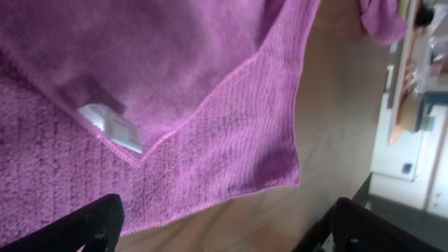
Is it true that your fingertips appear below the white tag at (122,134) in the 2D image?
Yep
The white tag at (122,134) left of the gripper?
Yep
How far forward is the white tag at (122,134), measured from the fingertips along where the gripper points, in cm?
4.9 cm
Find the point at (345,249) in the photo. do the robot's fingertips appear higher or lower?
Higher
